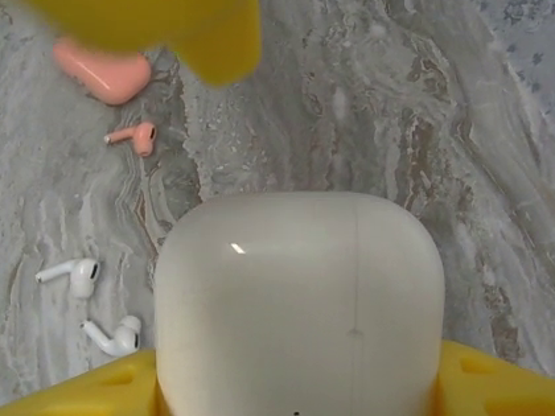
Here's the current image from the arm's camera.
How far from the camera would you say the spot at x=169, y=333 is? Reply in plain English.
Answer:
Close to 76 millimetres.
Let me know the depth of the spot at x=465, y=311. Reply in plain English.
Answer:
I'd say 398 millimetres.
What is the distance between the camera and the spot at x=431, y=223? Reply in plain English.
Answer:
The spot at x=431, y=223 sits about 419 millimetres away.
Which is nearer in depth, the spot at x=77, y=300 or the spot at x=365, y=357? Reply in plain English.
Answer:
The spot at x=365, y=357 is nearer the lens.
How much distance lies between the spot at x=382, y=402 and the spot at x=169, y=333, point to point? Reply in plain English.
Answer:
approx 32 millimetres
